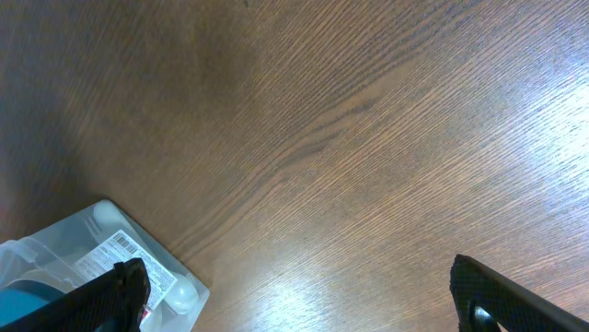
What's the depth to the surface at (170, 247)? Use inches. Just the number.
13.4
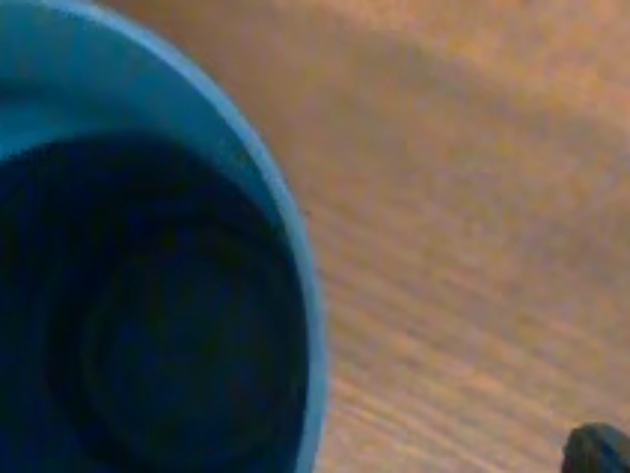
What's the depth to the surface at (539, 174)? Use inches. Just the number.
10.9
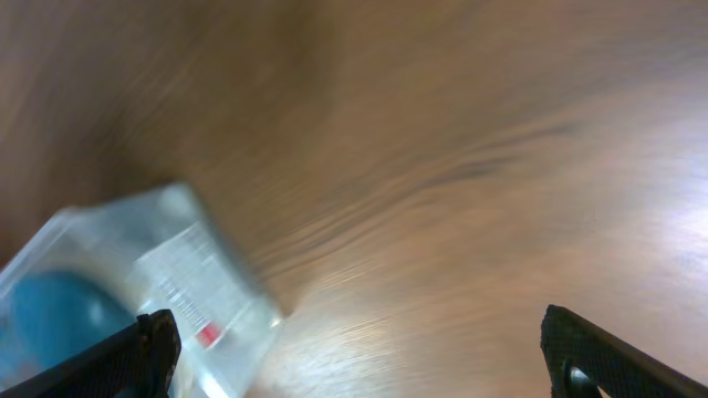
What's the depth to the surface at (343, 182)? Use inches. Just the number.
10.5
